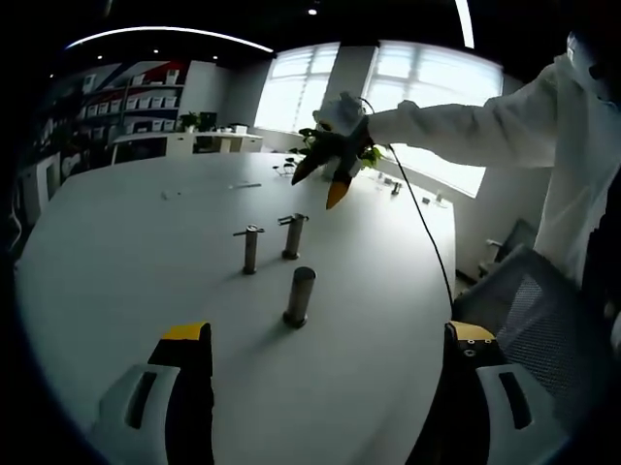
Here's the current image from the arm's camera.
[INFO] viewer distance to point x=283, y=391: 13.1 centimetres
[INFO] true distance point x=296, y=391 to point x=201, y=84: 611.8 centimetres
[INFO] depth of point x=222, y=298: 20.0 centimetres
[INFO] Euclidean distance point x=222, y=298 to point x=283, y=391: 12.0 centimetres
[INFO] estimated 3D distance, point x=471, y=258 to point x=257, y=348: 259.6 centimetres
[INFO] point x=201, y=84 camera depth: 347.5 centimetres
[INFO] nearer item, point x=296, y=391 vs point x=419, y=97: point x=296, y=391
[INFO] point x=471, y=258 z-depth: 200.1 centimetres
